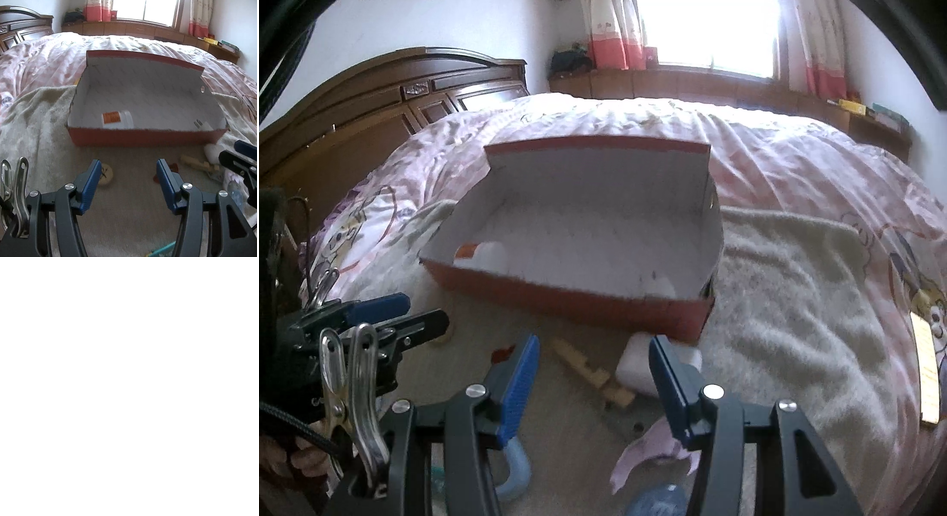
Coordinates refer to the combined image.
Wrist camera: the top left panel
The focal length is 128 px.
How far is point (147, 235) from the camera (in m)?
0.122
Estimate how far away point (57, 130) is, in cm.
20.0
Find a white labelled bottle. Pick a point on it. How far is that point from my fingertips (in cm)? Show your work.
Where the fingertips would meet: pixel (130, 162), depth ≈ 13.1 cm
White labelled bottle: pixel (117, 119), depth ≈ 17.6 cm
Forward = object depth - fingertip depth = 17.6 - 13.1 = 4.5 cm
Right of the fingertips ≈ -1.7 cm
Down from the fingertips ≈ -4.8 cm
Distance = √(forward² + right² + down²) = √(4.5² + (-1.7)² + (-4.8)²) = 6.8 cm
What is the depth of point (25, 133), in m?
0.178
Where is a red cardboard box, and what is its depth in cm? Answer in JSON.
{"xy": [142, 137], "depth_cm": 17.4}
